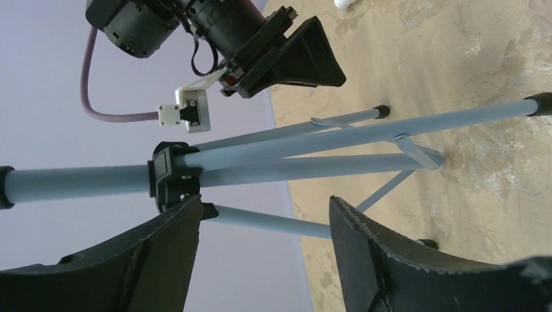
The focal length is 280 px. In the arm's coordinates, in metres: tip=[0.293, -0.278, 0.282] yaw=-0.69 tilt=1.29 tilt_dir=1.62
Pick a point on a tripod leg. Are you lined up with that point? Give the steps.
Tripod leg: pixel (230, 156)
Going straight down, the gripper lands at: (533, 179)
Error right in the image ≈ -0.039 m
Error up in the image ≈ 0.024 m
Image right, in the arm's axes = (cos(yaw), sin(yaw)) = (cos(-0.69), sin(-0.69)) = (0.771, -0.637)
Image up, in the arm's axes = (-sin(yaw), cos(yaw)) = (0.637, 0.771)
Move = error right × image right + error up × image up = -0.039 × (0.771, -0.637) + 0.024 × (0.637, 0.771) = (-0.015, 0.043) m
Target = tip + move = (0.293, -0.278) + (-0.015, 0.043) = (0.278, -0.235) m
Length of the move = √((-0.015)² + 0.043²) = 0.046 m
Lined up (within 0.02 m)? 0.046 ≥ 0.02, so no
